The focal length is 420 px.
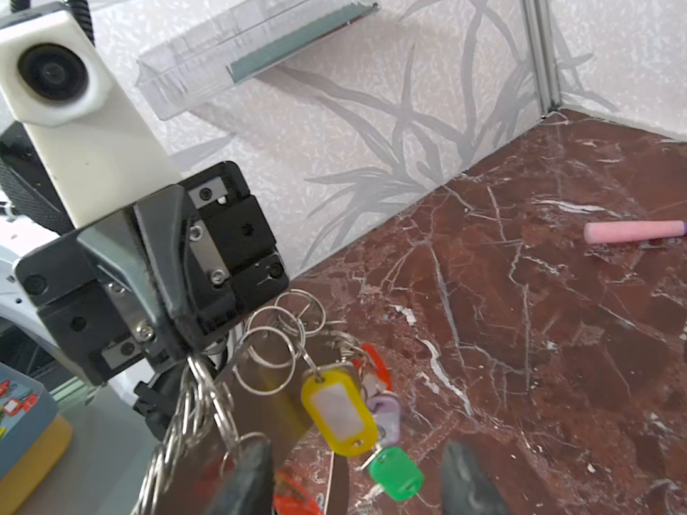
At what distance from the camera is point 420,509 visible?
1.391 feet

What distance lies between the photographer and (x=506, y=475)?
411mm

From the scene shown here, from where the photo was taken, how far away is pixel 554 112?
0.792 metres

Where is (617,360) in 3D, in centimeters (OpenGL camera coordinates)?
(27.9, -9.6, -43.7)

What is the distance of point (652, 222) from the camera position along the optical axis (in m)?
0.502

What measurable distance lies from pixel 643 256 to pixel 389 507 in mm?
394

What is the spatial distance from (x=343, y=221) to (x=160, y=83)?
415mm

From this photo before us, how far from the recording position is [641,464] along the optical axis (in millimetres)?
371

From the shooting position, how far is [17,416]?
27.16 inches

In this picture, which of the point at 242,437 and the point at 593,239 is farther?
the point at 593,239

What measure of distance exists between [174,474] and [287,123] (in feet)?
2.153

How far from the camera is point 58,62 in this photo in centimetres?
15.5

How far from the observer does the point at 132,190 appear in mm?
182

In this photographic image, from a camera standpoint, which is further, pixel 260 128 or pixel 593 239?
pixel 260 128

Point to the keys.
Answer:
[337, 419]

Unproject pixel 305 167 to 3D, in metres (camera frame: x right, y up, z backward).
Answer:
(-0.071, 0.160, -0.784)

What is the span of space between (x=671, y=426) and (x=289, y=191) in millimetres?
626

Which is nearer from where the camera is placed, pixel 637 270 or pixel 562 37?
pixel 637 270
